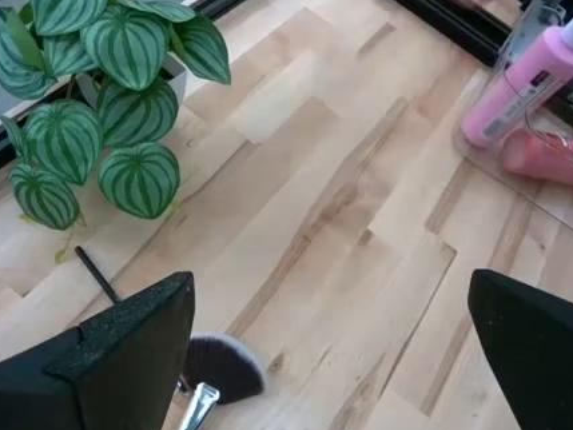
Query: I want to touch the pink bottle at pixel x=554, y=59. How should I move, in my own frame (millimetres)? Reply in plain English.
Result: 221 mm to the right, 53 mm up and 309 mm forward to reach the pink bottle at pixel x=554, y=59.
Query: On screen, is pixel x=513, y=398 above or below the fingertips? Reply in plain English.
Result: Pixel x=513, y=398 appears below the fingertips in the 2D image.
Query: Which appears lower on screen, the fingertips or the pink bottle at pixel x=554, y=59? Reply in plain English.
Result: In the camera image, the fingertips appear lower than the pink bottle at pixel x=554, y=59.
